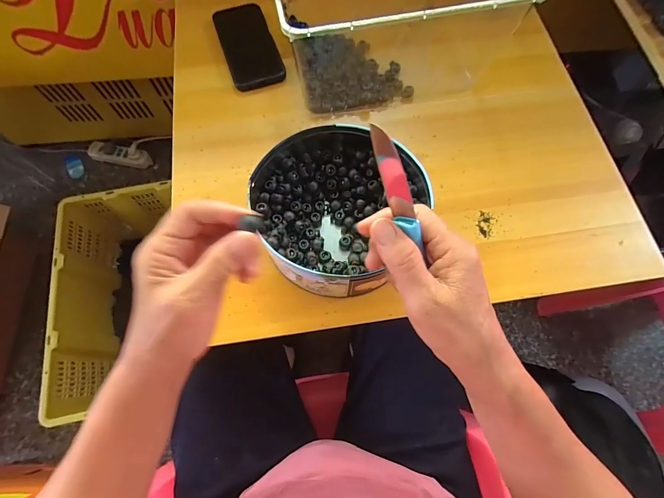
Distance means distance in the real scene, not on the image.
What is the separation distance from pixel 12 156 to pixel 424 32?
1.272m

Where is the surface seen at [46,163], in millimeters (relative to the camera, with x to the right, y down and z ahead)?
(-911, -273, 1060)

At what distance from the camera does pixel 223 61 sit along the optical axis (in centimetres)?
50.1

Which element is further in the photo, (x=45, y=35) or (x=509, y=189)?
(x=45, y=35)

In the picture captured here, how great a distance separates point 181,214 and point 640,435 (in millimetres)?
711

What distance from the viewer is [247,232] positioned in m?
0.225

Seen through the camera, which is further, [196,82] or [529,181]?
[196,82]

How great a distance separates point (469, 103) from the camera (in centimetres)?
48.8

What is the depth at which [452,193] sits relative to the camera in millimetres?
437

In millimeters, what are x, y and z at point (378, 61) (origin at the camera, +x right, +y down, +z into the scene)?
(72, -290, 513)

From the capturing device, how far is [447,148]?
0.465 m

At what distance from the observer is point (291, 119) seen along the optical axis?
47.7 centimetres

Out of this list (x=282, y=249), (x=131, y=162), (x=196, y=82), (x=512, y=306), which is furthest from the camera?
(x=131, y=162)

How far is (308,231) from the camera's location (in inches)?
15.97

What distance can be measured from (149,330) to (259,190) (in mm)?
215

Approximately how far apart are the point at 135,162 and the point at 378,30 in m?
0.849

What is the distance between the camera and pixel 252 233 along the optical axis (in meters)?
0.226

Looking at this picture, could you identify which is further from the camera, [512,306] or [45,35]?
[512,306]

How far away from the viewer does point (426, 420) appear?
0.440m

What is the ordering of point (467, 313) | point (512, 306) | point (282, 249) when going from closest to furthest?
1. point (467, 313)
2. point (282, 249)
3. point (512, 306)

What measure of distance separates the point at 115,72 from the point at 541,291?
1002 mm

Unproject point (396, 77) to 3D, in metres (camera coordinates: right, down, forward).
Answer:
(0.096, -0.256, 0.498)

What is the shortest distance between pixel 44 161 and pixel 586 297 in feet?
5.303
